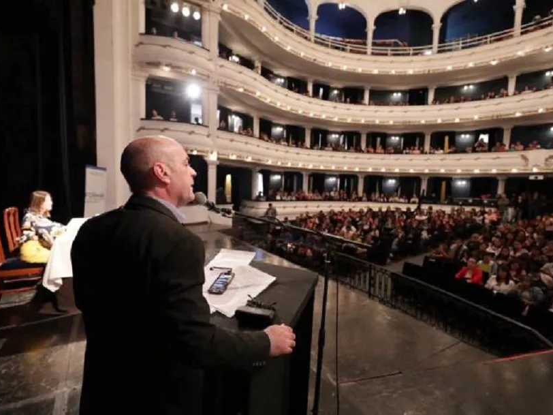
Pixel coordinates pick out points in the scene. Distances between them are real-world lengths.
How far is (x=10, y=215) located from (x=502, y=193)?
20146mm

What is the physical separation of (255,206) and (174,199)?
13481 mm

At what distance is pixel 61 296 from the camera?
3.36 meters

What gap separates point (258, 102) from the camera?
48.2ft

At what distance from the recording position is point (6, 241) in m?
6.19

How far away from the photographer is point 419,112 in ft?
60.7

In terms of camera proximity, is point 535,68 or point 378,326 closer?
point 378,326

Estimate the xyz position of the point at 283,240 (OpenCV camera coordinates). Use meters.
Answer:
(0.22, 1.01, 9.09)

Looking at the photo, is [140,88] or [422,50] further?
[422,50]

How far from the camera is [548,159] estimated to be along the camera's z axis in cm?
1423

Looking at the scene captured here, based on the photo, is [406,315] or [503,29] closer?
[406,315]

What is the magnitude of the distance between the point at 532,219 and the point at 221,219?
42.8 ft

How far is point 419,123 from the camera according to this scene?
60.7 feet

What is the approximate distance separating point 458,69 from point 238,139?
1412 centimetres

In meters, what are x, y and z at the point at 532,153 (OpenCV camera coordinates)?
(12.46, -2.62, 14.66)

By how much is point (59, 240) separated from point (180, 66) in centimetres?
814

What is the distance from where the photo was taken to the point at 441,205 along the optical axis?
17617 millimetres

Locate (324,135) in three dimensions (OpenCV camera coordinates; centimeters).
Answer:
(321, -482, 2007)

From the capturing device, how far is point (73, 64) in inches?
248

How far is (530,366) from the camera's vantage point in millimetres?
1899

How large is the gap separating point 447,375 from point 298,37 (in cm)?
1707

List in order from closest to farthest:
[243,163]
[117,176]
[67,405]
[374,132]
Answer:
[67,405], [117,176], [243,163], [374,132]

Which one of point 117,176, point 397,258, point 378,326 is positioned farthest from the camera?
point 397,258
